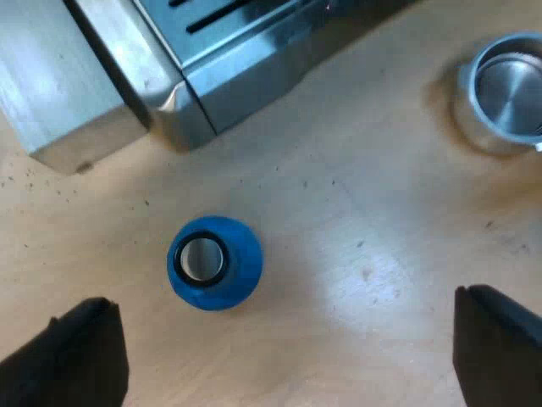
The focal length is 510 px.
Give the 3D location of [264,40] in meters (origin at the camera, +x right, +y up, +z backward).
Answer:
(-0.006, 0.086, -0.252)

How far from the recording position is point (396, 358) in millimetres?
286

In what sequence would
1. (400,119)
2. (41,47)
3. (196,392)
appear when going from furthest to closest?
(400,119), (196,392), (41,47)

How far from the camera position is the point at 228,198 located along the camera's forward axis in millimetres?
295

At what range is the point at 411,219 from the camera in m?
0.297

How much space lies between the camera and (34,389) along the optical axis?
0.079 meters

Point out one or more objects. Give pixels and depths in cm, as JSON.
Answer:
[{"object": "blue tamper", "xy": [213, 261], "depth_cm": 21.8}, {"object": "holder", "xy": [508, 89], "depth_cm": 30.1}]

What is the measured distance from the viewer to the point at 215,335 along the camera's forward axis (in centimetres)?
28.5

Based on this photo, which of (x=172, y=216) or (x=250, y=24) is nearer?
(x=250, y=24)

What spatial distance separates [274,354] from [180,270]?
0.094 meters

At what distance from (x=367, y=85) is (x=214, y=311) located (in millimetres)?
160

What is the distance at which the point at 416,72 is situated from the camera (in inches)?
12.21

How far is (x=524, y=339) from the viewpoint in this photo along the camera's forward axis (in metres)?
0.092

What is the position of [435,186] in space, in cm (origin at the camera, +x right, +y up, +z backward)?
(9.2, 1.7, -30.0)

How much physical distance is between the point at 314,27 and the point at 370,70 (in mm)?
66

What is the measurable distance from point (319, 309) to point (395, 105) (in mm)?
128

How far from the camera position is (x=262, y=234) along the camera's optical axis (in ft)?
0.961

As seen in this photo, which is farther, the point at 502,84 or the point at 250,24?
the point at 502,84
